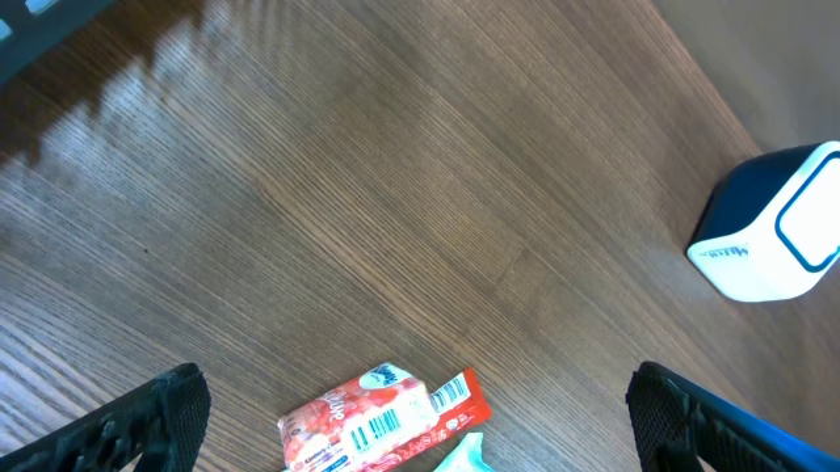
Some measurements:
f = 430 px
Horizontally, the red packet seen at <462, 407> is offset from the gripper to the right.
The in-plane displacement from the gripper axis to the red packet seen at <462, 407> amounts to 2.7 centimetres to the right and 14.5 centimetres down.
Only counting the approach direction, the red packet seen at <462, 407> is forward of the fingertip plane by 12.5 centimetres.
